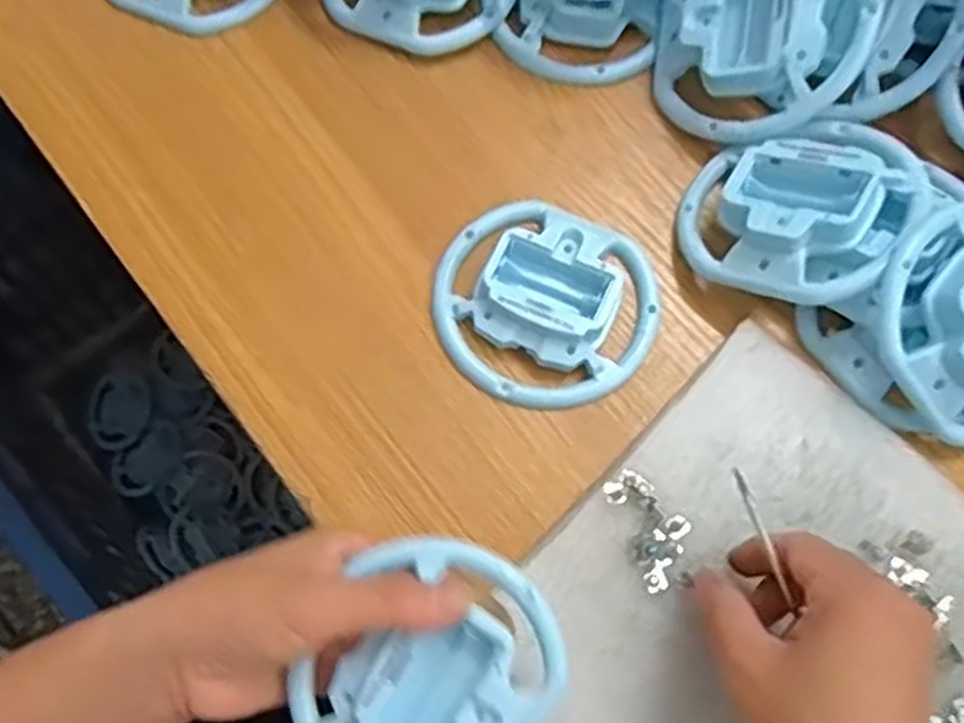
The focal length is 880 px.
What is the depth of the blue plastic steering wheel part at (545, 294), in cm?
40.8
